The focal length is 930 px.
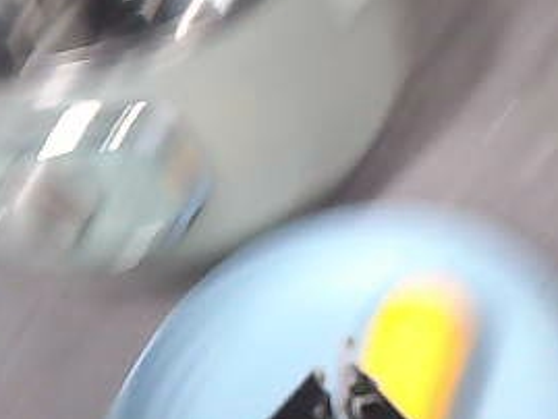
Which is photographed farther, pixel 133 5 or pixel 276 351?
pixel 133 5

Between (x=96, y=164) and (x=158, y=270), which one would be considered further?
(x=158, y=270)

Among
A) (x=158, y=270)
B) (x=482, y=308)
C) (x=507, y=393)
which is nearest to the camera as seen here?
(x=507, y=393)

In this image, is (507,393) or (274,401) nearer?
(507,393)

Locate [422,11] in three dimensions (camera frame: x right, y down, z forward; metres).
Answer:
(0.088, -0.122, 0.571)

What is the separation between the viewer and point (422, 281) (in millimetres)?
427

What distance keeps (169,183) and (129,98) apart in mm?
42

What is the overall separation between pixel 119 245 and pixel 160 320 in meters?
0.054

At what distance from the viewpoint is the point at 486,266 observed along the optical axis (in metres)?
0.410

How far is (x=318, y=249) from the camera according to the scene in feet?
1.443

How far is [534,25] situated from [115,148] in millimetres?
271

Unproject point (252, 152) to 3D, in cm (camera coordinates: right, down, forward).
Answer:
(-1.2, -2.5, 41.4)

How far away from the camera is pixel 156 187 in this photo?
1.320 ft

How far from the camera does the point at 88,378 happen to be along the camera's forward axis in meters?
0.451

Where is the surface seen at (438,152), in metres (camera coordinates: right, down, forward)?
(0.084, -0.030, 0.488)

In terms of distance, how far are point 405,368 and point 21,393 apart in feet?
0.650

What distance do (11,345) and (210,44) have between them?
198 mm

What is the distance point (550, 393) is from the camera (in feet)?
1.220

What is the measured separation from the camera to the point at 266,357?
0.424 meters

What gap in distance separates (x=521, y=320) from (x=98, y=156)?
19.1 centimetres

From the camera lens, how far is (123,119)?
1.260 feet

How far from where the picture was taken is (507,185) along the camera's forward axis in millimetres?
460

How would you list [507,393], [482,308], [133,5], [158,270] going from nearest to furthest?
[507,393] < [482,308] < [158,270] < [133,5]
